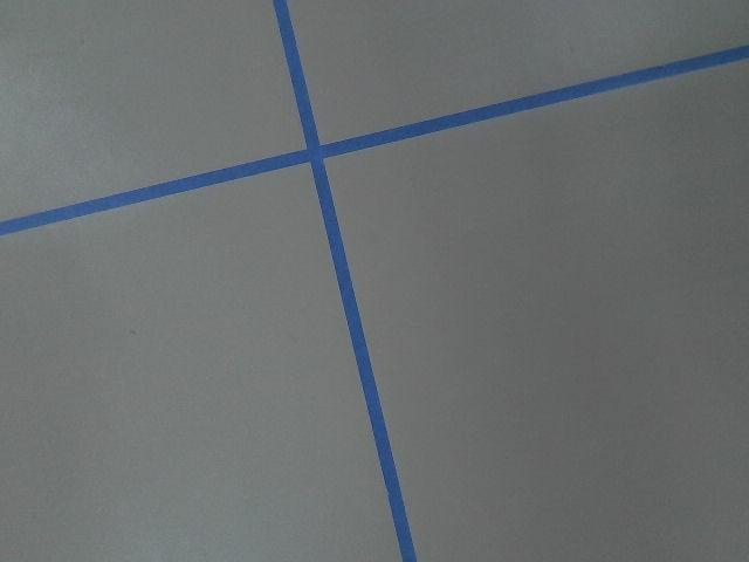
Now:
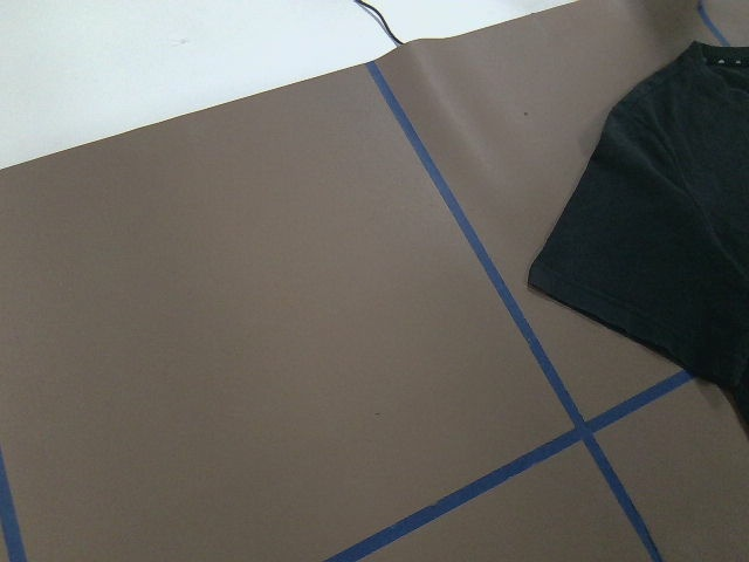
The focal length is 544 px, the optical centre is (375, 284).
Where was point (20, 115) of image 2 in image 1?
out of view
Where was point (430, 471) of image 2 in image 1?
[665, 38]
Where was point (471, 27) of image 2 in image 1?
out of view
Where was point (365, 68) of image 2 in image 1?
out of view
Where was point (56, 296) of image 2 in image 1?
out of view
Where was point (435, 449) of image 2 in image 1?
[675, 20]
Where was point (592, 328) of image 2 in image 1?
out of view
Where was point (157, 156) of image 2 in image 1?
out of view
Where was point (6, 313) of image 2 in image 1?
out of view
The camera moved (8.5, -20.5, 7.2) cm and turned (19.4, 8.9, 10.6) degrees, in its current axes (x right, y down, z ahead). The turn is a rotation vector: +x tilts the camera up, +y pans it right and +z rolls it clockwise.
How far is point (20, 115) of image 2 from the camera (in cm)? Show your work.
In image 1: out of view, so can't triangulate
Depth by eye ≈ 60.3 cm
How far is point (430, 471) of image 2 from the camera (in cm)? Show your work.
In image 1: (665, 38)
Lens distortion: small
Without the rotation = (665, 38) rotated by (-19.4, -8.9, -10.6) degrees = (517, 211)
Disparity in y = 211 - 471 = -260 px
Pixels from centre = 211 - 284 = -73 px
Depth = (focal length · move down - pixels from centre · move ahead) / disparity = (544 · (-20.5) - (-73) · 7.2) / (-260) = (-11152 - (-525.6)) / (-260) = -10626.4 / (-260) = 40.9 cm
